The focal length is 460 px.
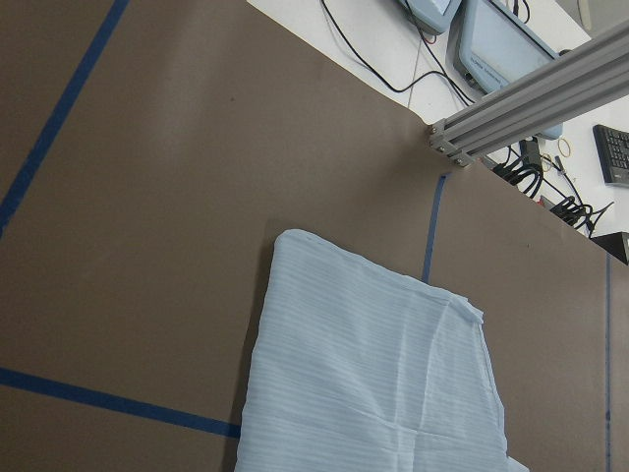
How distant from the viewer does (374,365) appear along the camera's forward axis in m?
0.47

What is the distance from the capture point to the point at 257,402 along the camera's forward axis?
38.9 cm

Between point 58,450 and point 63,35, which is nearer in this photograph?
point 58,450

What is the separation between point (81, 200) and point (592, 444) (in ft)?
2.35

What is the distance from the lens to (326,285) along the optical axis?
45.4 cm

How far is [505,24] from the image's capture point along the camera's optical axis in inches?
35.66

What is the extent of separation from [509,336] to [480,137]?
25.9 centimetres

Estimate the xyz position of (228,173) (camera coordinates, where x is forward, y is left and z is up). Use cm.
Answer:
(42.3, 8.0, 6.0)

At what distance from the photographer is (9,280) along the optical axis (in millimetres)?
313

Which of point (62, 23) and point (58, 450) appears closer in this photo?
point (58, 450)

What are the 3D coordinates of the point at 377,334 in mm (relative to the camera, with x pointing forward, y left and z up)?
(476, -66, -100)

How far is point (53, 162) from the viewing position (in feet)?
1.13

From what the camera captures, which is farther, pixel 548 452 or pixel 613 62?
pixel 548 452

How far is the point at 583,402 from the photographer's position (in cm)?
65.1

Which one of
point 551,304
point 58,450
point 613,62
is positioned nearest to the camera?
point 58,450

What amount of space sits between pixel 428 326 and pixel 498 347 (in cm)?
12.5

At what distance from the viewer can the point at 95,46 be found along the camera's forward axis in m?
0.38

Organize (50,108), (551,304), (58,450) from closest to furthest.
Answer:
(58,450), (50,108), (551,304)

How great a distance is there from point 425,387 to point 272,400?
18.5 centimetres

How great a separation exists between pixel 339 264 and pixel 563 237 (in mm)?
443

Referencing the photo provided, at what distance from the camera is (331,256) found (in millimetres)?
463

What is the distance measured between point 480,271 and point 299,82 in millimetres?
327

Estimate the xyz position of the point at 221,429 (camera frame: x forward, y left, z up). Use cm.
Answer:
(37.0, 7.6, -15.4)
